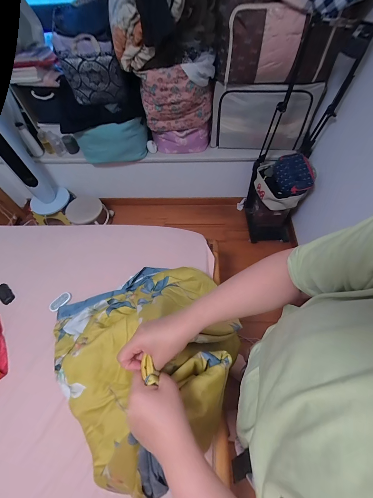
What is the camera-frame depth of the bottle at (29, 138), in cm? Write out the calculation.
Opposite edges: (17, 122), (40, 157)
True span parallel to the image plane ≈ 27.0 cm
Span in the image = √((40 − 17)² + (157 − 122)²) = 42 px
Focal length ≈ 220 px
Distance from the camera = focal length × true span ÷ span in the image = 220 × 27.0 ÷ 42 = 141.4 cm
